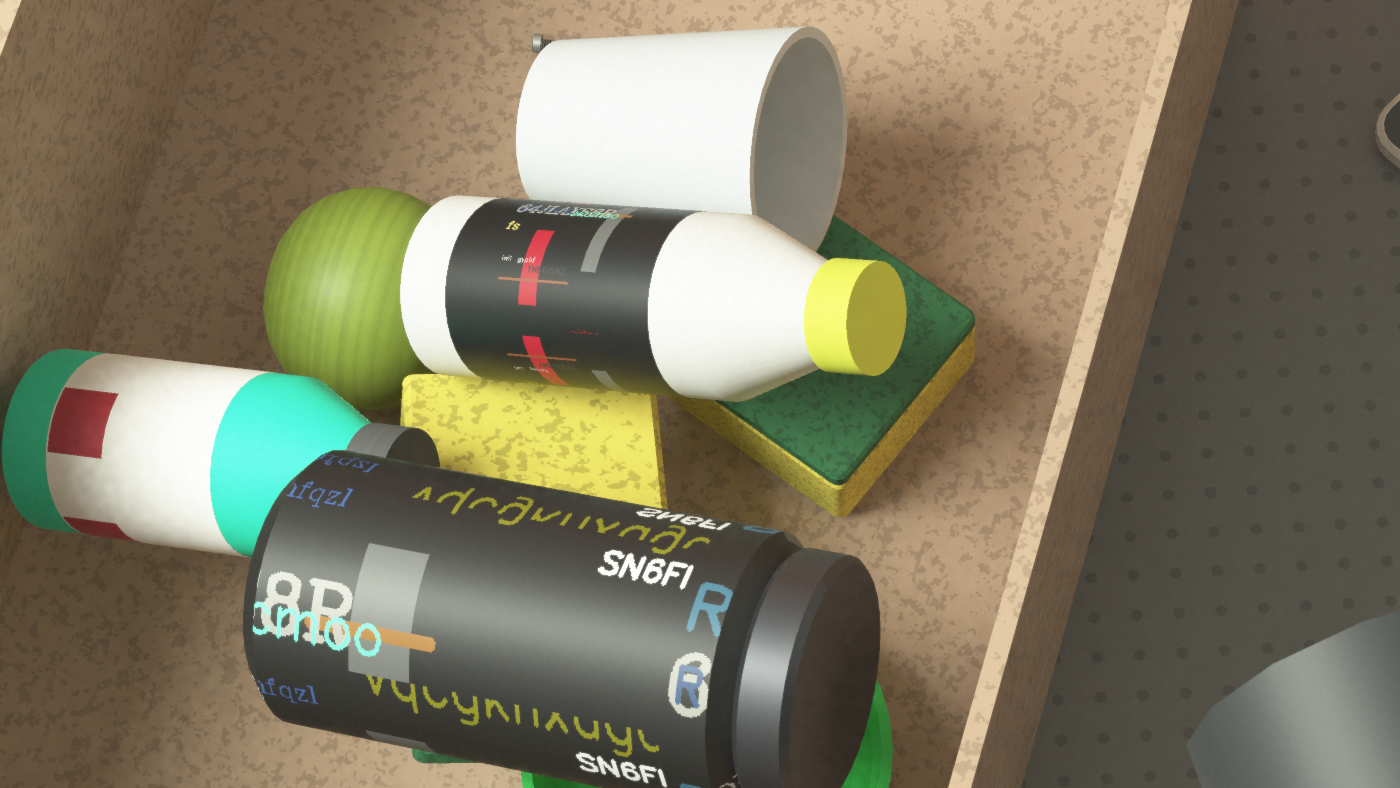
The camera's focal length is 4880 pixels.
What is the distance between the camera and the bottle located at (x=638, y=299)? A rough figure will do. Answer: The distance from the camera to the bottle located at (x=638, y=299) is 4 feet.
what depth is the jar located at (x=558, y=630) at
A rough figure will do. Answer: The jar located at (x=558, y=630) lies at roughly 4 feet from the camera.
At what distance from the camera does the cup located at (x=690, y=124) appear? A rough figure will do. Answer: Seen from the camera, the cup located at (x=690, y=124) lies at a depth of 4 feet.
